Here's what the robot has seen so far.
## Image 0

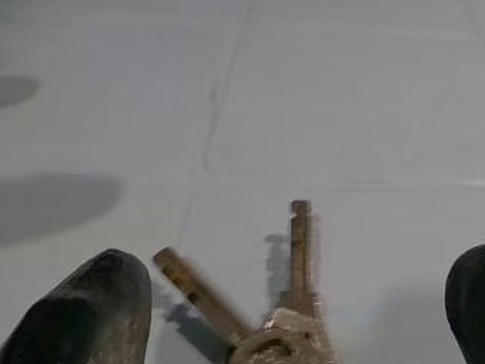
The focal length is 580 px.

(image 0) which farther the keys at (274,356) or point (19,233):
Point (19,233).
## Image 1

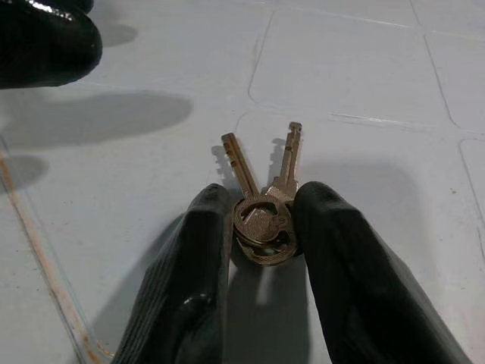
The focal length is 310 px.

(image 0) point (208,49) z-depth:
23.1 cm.
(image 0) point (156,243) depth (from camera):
14.4 cm.
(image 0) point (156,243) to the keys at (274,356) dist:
4.7 cm.
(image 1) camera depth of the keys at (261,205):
11.2 cm.
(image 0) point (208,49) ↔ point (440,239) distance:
12.2 cm.
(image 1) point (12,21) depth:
7.3 cm.
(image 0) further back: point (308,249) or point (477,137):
Point (477,137).
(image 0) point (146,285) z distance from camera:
10.6 cm.
